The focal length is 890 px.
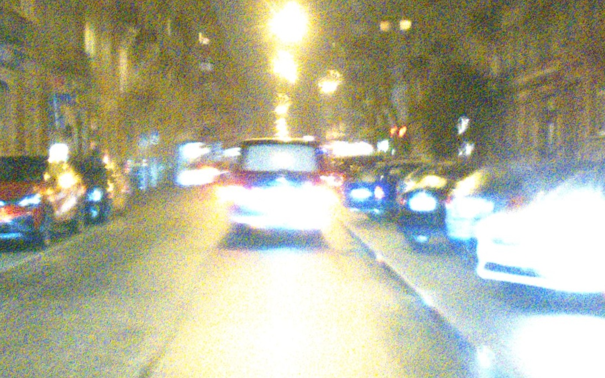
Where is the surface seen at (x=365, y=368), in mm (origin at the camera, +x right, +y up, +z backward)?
(477, -1292, -6748)

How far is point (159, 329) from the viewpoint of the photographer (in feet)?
27.2

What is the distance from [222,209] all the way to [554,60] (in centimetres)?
2485

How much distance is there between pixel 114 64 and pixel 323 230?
29.2m

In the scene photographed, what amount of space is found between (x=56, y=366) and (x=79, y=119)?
31132mm

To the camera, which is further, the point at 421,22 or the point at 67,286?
the point at 421,22

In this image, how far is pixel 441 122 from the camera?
45372mm

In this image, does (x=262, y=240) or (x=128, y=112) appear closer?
(x=262, y=240)

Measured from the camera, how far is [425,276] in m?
12.2

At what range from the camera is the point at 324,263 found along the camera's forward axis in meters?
13.9

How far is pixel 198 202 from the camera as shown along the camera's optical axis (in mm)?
53386

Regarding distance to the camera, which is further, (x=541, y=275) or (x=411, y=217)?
(x=411, y=217)

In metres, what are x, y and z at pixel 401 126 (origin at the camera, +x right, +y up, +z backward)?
(7.44, 4.44, -66.48)

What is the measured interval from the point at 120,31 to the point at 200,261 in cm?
3385

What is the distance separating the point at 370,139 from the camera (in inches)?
3079

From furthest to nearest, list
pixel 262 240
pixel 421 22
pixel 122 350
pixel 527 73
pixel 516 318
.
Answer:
pixel 421 22 → pixel 527 73 → pixel 262 240 → pixel 516 318 → pixel 122 350

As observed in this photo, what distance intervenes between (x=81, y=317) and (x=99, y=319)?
1.11ft

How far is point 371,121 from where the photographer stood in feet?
240

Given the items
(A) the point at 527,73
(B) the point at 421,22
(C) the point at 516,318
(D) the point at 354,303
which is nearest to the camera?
(C) the point at 516,318

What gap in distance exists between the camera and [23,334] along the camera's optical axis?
803cm

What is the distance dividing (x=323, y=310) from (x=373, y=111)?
58692 mm

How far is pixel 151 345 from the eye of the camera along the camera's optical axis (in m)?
7.62

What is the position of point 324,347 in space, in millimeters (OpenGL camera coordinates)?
(188, -1282, -7592)
